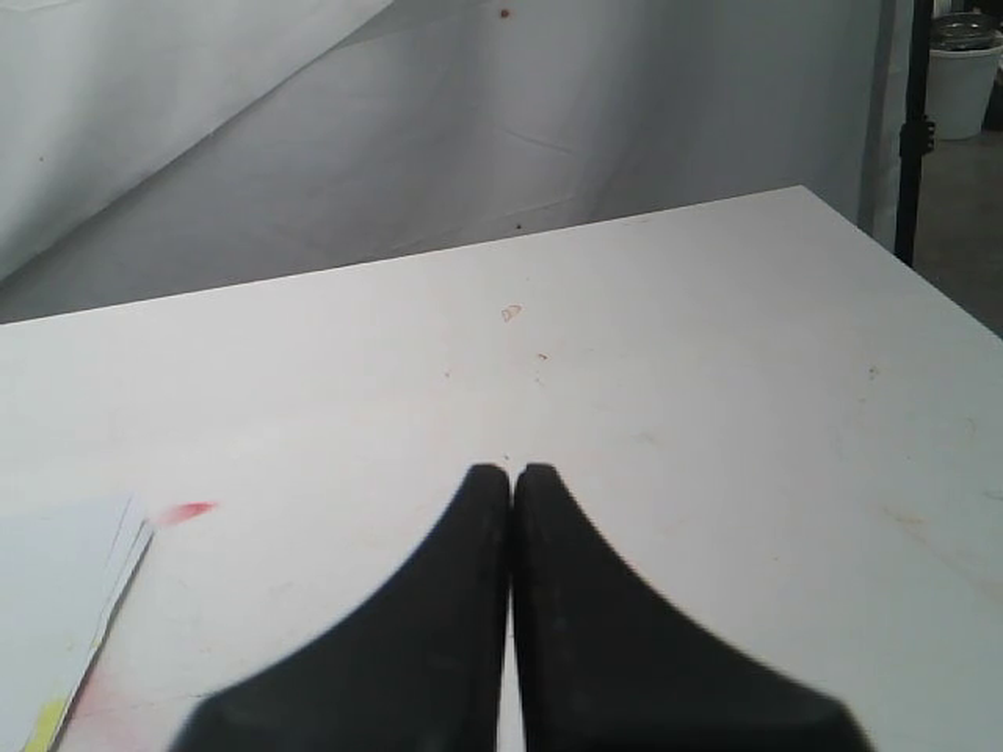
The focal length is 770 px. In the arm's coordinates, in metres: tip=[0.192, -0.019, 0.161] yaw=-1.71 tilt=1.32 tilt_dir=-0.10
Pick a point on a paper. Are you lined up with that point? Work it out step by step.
Paper: at (63, 602)
Where the gripper would land if lowered vertically: below the image
Offset right in the image ~ -0.236 m
Offset up in the image ~ 0.158 m
Image right, in the arm's axes = (cos(yaw), sin(yaw)) = (cos(-1.71), sin(-1.71)) = (-0.139, -0.990)
Image up, in the arm's axes = (-sin(yaw), cos(yaw)) = (0.990, -0.139)
Move = offset right * image right + offset up * image up = -0.236 * (-0.139, -0.990) + 0.158 * (0.990, -0.139) = (0.189, 0.212) m
Target = tip + move = (0.192, -0.019) + (0.189, 0.212) = (0.381, 0.193) m
Distance to move = sqrt(0.189**2 + 0.212**2) = 0.284 m
Lined up (within 0.02 m)? 0.284 >= 0.02, so no
